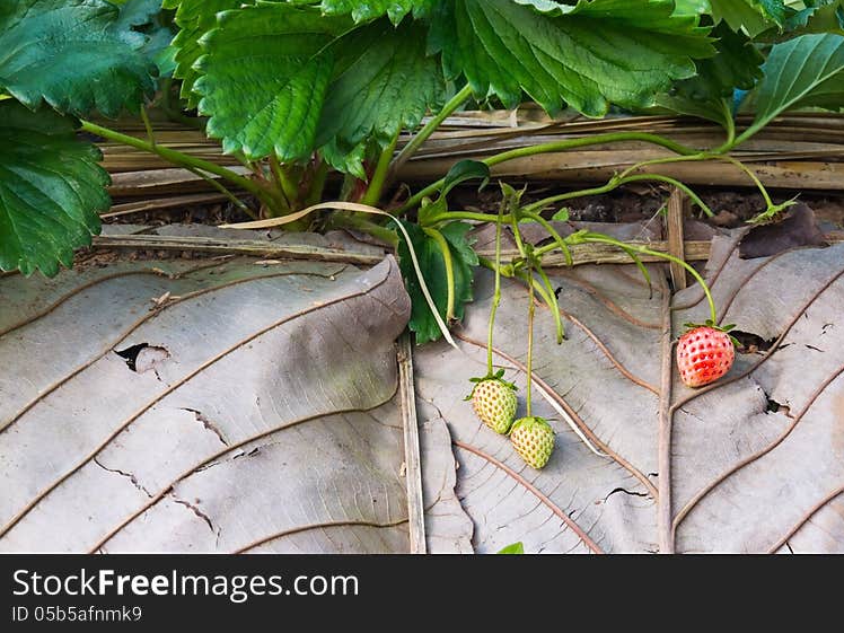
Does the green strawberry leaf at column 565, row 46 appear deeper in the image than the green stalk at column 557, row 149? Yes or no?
No.

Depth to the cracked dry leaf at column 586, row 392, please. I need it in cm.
Estimated at 59.2 cm.

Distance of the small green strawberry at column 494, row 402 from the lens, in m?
Its depth is about 0.570 m.

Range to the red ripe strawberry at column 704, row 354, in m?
Maybe 0.580 m.

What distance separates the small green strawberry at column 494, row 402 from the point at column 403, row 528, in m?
About 0.056 m, straight-line.

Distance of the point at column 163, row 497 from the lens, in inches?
Estimated at 21.1 in.

